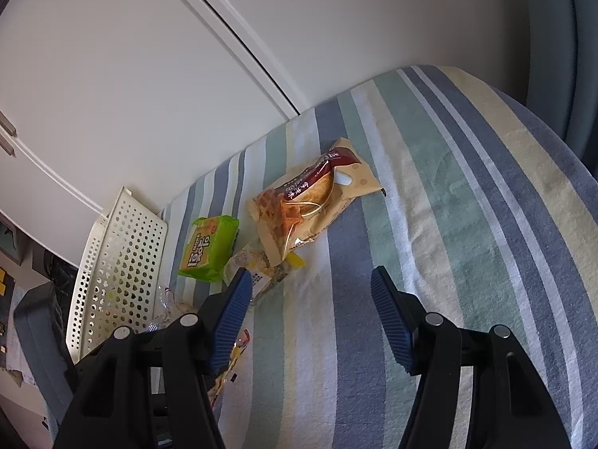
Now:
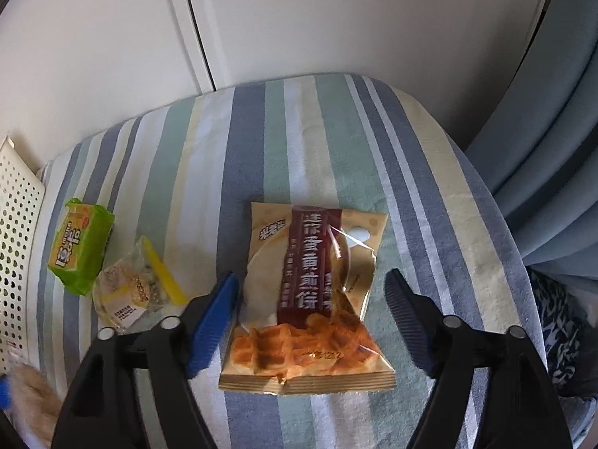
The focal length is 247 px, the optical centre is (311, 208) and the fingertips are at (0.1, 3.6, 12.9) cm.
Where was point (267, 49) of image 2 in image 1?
[330, 71]
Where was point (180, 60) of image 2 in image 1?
[264, 101]
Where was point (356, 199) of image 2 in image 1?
[428, 158]
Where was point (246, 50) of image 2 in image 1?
[311, 77]
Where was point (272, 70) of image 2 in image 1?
[339, 86]
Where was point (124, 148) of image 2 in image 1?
[237, 173]
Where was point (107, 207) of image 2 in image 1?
[231, 215]
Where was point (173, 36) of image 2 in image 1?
[251, 85]
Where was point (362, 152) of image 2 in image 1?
[425, 123]
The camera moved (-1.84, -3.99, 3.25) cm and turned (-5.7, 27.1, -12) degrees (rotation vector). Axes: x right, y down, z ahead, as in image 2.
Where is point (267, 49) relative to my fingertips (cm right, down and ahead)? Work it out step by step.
In image 1: (330, 71)
Lens distortion: too large to triangulate
Depth: about 19.5 cm
Right of the camera: about -4.1 cm
Down from the camera: about -15.0 cm
Offset = (right, down, depth) - fingertips = (-4.1, -15.0, 19.5) - (0.1, 3.6, 12.9) = (-4.2, -18.6, 6.6) cm
Between the fingers? no
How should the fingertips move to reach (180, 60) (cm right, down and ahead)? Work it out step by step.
In image 1: (264, 101)
Lens distortion: too large to triangulate
Depth: about 17.7 cm
Right of the camera: about -12.3 cm
Down from the camera: about -14.0 cm
Offset = (right, down, depth) - fingertips = (-12.3, -14.0, 17.7) - (0.1, 3.6, 12.9) = (-12.4, -17.6, 4.8) cm
Between the fingers? no
